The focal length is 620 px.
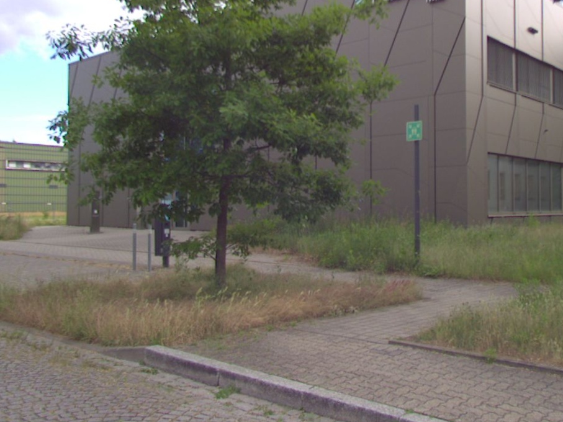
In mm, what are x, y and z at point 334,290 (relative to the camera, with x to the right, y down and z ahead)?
(893, 1279, 10237)

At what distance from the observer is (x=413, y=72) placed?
21482 mm

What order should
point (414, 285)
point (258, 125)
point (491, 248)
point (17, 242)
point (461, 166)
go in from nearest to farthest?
point (258, 125), point (414, 285), point (491, 248), point (461, 166), point (17, 242)

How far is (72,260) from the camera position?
19.4 metres

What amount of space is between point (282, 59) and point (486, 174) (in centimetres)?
1357

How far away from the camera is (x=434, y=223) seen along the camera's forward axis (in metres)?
17.9

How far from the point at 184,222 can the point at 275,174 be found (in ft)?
5.03

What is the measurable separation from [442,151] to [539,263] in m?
7.72

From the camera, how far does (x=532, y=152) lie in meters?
23.7

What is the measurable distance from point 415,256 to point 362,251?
1.75 m

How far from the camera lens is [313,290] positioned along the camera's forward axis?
33.7 ft

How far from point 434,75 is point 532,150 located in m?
5.81

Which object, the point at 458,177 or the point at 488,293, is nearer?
the point at 488,293

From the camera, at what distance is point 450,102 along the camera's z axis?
67.1 feet

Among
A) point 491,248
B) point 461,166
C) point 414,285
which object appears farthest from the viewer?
point 461,166

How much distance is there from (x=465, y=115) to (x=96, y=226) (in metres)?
18.6

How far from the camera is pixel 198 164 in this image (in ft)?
27.4

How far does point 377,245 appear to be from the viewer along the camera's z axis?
14578 millimetres

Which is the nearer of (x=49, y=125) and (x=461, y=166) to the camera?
(x=49, y=125)

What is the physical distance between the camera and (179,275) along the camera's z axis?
565 inches

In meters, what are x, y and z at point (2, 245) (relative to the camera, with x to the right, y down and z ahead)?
(-11.78, 1.41, 27.17)

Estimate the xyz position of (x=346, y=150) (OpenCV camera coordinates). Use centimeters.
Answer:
(92, -82, 862)

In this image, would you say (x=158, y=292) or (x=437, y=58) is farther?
(x=437, y=58)
